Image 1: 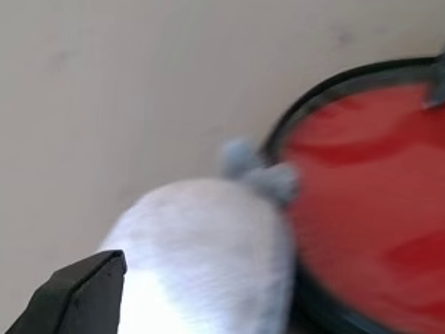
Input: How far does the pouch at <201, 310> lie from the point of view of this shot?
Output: 6.5 inches.
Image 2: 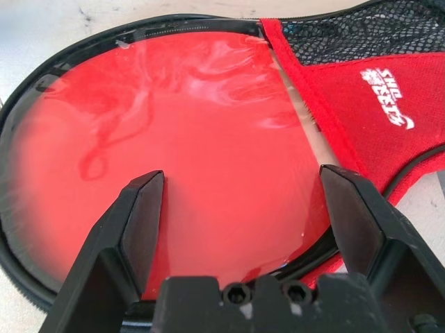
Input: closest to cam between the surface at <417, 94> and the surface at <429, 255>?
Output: The surface at <429, 255>.
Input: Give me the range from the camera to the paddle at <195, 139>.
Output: 5.5 inches.
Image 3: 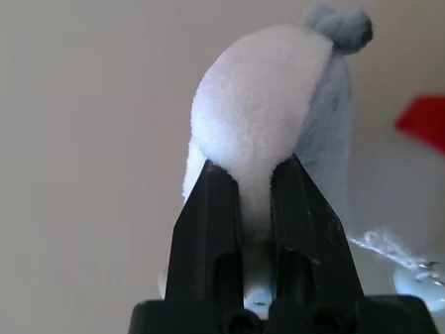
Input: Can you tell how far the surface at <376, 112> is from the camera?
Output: 6.9 inches.
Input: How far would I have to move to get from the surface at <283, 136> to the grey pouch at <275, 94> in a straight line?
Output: 0.5 inches.
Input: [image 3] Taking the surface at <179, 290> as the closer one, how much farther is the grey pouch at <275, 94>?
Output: 1.3 inches.
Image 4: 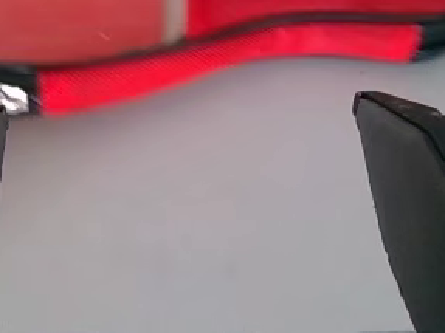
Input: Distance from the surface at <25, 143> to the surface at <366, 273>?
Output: 4.9 inches.
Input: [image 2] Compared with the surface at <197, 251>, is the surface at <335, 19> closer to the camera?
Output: No.
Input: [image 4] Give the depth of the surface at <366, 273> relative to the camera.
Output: 8.3 inches.
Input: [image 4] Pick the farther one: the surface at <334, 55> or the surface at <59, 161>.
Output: The surface at <334, 55>.
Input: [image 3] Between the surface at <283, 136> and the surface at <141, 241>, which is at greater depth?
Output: The surface at <141, 241>.
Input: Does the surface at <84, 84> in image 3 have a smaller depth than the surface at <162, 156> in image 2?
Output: No.
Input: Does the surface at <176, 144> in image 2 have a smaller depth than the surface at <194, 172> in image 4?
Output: Yes.
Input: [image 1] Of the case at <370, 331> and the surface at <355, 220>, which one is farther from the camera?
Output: The surface at <355, 220>.
